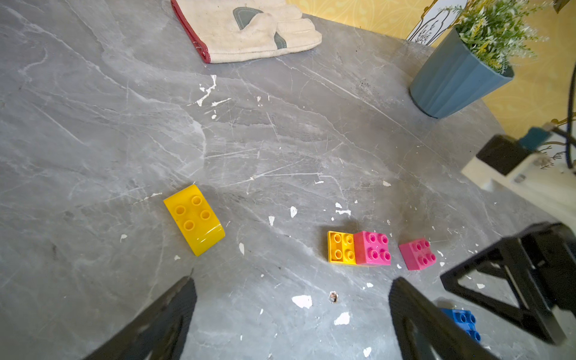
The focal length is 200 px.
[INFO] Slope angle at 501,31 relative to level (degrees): 45°
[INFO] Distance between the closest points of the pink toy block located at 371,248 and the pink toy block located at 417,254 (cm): 5.4 cm
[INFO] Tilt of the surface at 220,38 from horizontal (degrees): 6°
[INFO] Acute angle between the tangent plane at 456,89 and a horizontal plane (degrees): 82°
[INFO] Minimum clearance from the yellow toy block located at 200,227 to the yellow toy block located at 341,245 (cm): 11.5 cm
